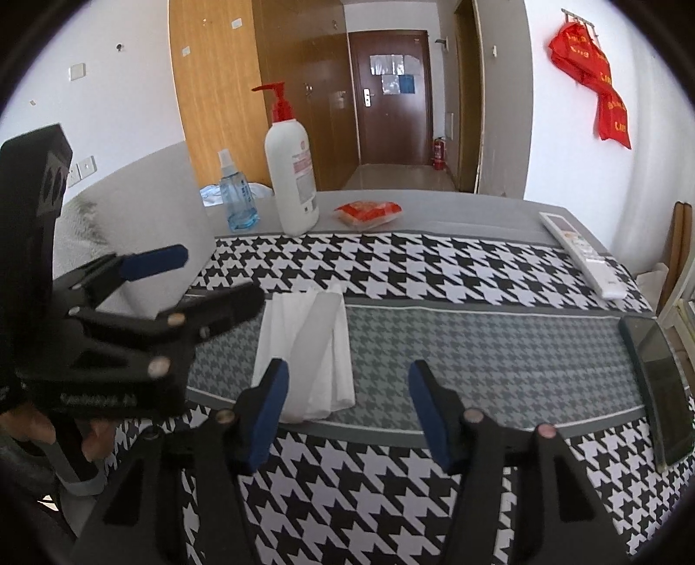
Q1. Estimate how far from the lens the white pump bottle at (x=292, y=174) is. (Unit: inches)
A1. 11.1 inches

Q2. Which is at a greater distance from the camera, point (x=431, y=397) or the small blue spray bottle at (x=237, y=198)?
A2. The small blue spray bottle at (x=237, y=198)

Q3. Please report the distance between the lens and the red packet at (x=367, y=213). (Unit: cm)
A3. 31.3 centimeters

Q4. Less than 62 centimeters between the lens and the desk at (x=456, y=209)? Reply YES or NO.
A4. YES

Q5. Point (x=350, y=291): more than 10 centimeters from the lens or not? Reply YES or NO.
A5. YES

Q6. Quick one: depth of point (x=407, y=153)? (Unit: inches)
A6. 128.2 inches

